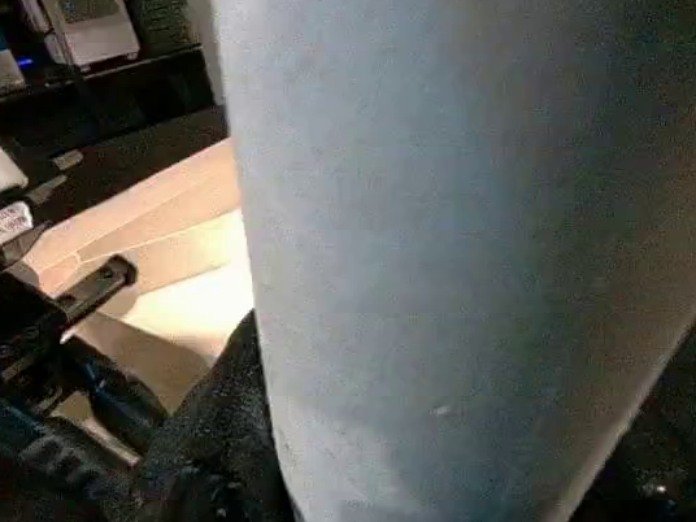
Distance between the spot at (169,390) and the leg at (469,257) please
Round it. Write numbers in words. nine inches
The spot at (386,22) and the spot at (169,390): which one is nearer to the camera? the spot at (386,22)
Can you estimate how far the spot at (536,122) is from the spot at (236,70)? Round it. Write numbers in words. one inch
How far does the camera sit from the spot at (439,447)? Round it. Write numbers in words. two inches
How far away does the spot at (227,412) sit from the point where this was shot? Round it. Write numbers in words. three inches
